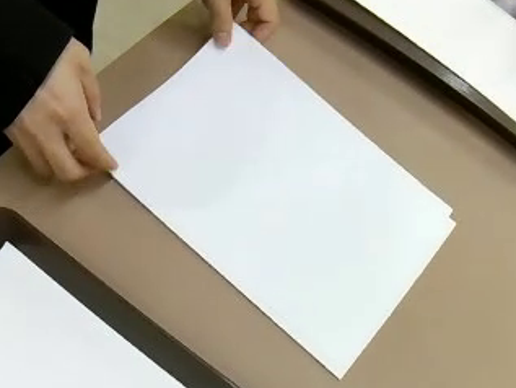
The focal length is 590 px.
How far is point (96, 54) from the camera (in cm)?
165.8
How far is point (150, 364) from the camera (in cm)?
43.2
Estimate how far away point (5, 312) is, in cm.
42.2
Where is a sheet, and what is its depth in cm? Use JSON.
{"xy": [316, 224], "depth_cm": 51.8}
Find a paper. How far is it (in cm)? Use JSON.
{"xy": [15, 377], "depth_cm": 40.5}
